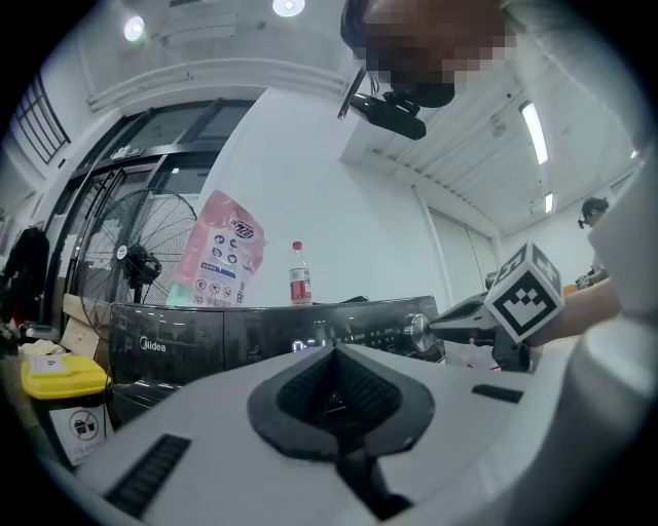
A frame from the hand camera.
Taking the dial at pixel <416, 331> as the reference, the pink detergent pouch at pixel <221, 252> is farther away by 2.1 inches.
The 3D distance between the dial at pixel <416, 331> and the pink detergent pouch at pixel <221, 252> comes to 15.3 inches.
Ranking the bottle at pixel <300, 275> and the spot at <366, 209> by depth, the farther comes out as the spot at <366, 209>.
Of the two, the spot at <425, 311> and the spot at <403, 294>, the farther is the spot at <403, 294>.
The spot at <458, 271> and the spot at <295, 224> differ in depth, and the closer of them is the spot at <295, 224>.
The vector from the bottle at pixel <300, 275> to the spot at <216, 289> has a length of 9.6 inches.
